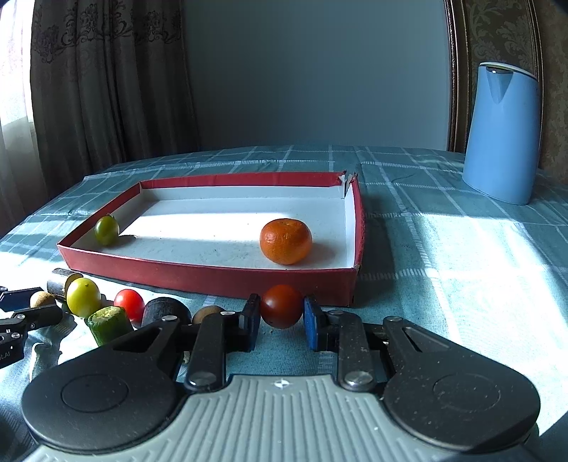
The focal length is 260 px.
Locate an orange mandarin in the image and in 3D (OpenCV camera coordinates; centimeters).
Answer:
[286,241], at (0.4, 0.3, 21.4)

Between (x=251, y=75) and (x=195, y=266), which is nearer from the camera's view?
(x=195, y=266)

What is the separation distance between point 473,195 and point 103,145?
113.4 cm

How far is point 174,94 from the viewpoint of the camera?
1.146m

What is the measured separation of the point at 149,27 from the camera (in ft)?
2.773

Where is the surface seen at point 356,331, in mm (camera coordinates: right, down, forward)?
(24, 31, 80)

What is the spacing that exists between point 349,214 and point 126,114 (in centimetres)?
106.7

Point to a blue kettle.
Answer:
(502, 133)

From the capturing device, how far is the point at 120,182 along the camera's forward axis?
1.665ft

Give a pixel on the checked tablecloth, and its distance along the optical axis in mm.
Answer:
(444, 256), 219 mm

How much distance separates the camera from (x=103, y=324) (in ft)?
0.464

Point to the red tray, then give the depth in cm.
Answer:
(213,279), 18.8 cm

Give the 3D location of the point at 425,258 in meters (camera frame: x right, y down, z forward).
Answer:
(0.133, 0.020, 0.219)

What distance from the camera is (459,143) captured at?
0.761 metres

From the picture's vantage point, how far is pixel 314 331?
0.096 meters

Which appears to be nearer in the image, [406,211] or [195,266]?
[195,266]

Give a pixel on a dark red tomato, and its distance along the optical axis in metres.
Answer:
(282, 306), 0.125 metres

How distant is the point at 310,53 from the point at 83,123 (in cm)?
95.1

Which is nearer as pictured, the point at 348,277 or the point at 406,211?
the point at 348,277

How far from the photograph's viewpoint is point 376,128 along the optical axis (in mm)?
969

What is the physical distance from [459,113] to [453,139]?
101mm

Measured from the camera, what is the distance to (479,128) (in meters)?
0.331

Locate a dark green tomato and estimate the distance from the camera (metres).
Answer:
(107, 230), 0.267 metres
